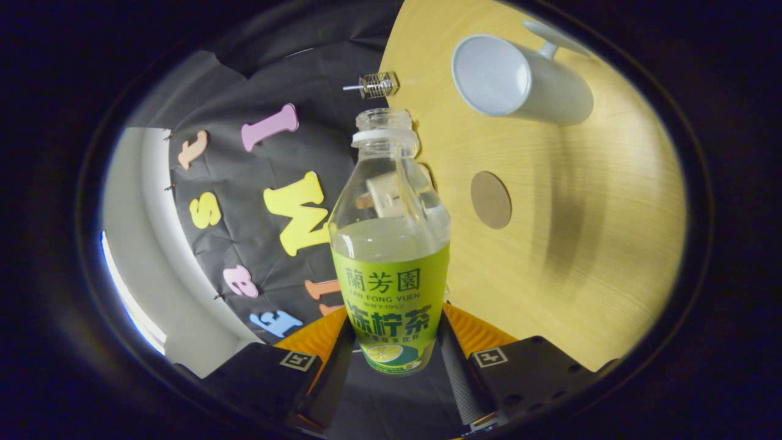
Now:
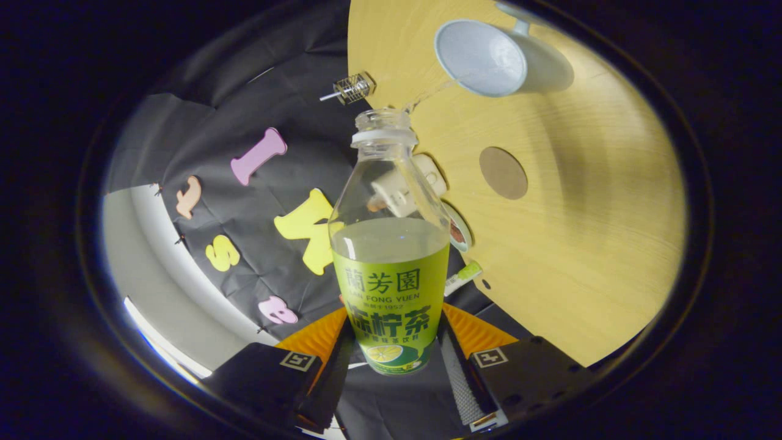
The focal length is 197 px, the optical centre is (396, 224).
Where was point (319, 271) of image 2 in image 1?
[292, 252]
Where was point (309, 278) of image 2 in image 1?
[280, 256]
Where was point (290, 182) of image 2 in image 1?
[291, 159]
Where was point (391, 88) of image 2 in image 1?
[412, 93]
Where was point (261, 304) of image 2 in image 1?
[226, 271]
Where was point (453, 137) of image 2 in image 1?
[454, 153]
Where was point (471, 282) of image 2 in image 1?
hidden
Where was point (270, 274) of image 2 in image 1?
[244, 243]
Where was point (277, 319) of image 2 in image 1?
[238, 289]
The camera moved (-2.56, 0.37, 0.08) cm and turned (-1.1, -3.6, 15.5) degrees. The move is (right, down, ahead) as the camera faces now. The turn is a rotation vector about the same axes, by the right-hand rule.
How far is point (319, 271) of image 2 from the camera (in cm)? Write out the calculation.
Same point in image 1: (292, 252)
Lens distortion: too large to triangulate
Depth by eye ≈ 82.5 cm
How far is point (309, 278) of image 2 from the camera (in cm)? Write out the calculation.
Same point in image 1: (280, 256)
Lens distortion: too large to triangulate
Depth by eye ≈ 82.1 cm
